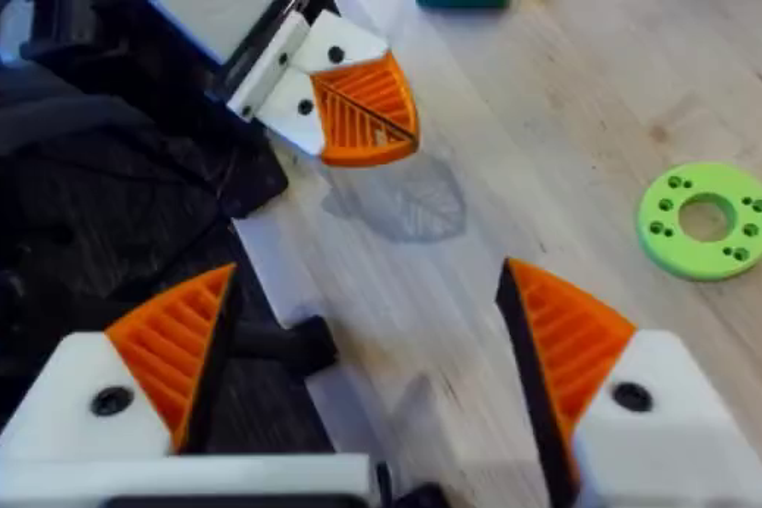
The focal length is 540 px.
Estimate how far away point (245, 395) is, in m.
1.43
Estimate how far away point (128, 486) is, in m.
0.13
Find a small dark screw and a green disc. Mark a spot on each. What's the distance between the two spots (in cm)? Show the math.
Small dark screw: at (113, 398), depth ≈ 16.5 cm
Green disc: at (720, 184), depth ≈ 40.1 cm
Difference across the image ≈ 35.7 cm
Depth difference = 40.1 − 16.5 = 23.6 cm
Total distance = √(difference across the image² + depth difference²) = √(35.7² + 23.6²) = 42.8 cm
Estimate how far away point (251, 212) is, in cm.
53.5
